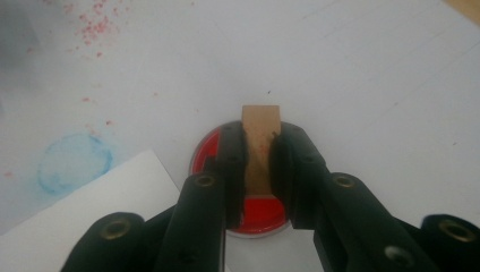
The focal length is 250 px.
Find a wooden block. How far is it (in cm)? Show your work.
Location: (254, 121)
Edge pixels: (261, 105), (261, 195)
Apparent size = 195 - 105 = 90 px
Physical size ≈ 3.9 cm
Depth = focal length * physical size / apparent size = 250 * 3.9 / 90 = 10.8 cm
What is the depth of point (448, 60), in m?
0.236
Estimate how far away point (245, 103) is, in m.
0.200
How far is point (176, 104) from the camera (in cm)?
19.6
